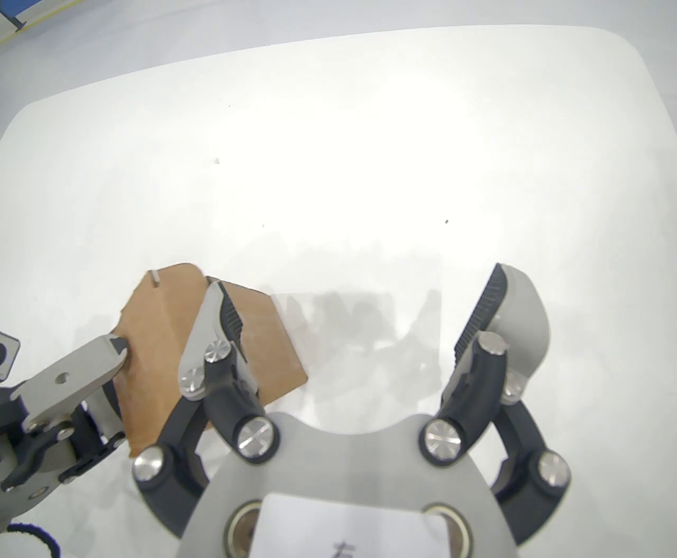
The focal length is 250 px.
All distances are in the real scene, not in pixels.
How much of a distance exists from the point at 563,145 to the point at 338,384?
282mm

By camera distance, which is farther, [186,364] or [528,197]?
[528,197]

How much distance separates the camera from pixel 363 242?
22.7 cm

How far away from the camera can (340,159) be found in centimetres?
25.5

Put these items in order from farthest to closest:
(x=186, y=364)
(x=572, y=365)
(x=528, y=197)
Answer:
1. (x=528, y=197)
2. (x=572, y=365)
3. (x=186, y=364)

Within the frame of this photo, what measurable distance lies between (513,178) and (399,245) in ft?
0.376

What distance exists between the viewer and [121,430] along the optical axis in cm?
16.1

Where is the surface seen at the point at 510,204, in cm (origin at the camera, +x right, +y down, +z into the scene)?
(13.8, -5.4, 21.6)

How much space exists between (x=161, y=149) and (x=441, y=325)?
1.228ft

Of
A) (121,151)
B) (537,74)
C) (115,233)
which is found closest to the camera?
(537,74)

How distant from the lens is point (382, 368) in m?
0.196

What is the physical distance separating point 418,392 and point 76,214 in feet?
1.454

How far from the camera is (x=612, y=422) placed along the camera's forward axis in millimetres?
162

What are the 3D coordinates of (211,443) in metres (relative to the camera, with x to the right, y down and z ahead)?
(-0.109, 0.141, 0.197)

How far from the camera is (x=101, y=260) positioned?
10.63 inches

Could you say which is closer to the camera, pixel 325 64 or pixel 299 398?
pixel 299 398

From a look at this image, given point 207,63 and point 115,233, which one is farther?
point 207,63

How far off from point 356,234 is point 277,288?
0.280 ft

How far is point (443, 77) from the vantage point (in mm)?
261

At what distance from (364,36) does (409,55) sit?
6.6cm

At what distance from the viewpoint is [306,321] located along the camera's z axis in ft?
0.703

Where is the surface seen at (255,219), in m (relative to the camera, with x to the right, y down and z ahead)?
(-0.090, -0.049, 0.252)

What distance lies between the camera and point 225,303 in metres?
0.102
